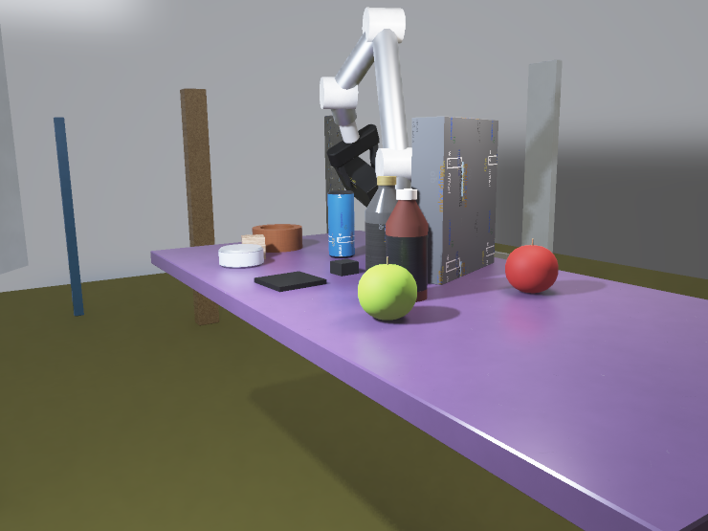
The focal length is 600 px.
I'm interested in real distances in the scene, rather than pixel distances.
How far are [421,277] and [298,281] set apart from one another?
217mm

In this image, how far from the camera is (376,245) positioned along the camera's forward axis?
930 millimetres

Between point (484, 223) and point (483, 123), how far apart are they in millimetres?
176

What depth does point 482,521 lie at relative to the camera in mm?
1816

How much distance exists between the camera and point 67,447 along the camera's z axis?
229.7 cm

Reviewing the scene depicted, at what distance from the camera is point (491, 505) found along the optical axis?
1.897 meters

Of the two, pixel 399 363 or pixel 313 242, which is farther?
pixel 313 242

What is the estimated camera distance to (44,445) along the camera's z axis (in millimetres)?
2314

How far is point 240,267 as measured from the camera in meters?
1.122

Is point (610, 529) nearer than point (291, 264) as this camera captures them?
Yes

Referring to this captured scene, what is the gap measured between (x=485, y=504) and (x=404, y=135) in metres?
1.263

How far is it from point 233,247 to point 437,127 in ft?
1.510

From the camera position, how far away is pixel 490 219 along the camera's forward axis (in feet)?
3.654

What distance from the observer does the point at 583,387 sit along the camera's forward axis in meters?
0.556

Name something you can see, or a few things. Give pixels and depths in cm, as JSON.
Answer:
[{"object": "bottle", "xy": [409, 239], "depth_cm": 84.8}, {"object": "can", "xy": [241, 255], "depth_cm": 111.7}, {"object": "box", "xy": [455, 191], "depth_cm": 98.0}]

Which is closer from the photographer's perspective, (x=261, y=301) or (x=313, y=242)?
(x=261, y=301)

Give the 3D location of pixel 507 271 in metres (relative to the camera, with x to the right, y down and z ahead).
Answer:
(0.230, 0.009, 0.907)

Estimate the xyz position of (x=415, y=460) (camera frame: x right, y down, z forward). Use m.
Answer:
(0.222, 0.702, 2.172)
